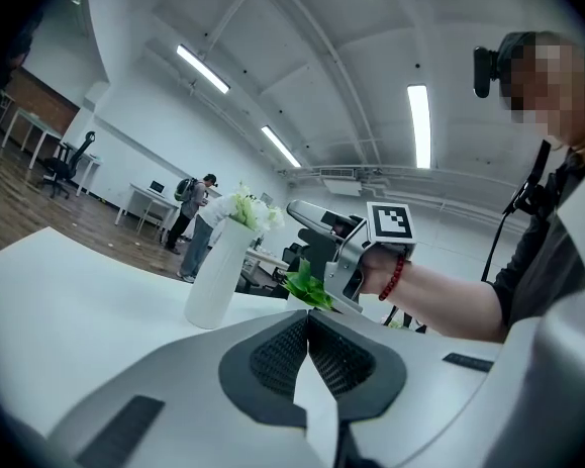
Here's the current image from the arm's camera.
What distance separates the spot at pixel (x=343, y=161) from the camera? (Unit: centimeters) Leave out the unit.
354
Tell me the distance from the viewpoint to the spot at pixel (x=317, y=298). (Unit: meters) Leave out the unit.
0.48
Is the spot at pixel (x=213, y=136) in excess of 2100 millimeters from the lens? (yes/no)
yes
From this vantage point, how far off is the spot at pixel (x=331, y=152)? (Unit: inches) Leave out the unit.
135
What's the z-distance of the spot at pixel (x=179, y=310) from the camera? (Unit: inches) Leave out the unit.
12
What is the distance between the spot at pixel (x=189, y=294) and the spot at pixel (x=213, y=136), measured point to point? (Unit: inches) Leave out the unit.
177
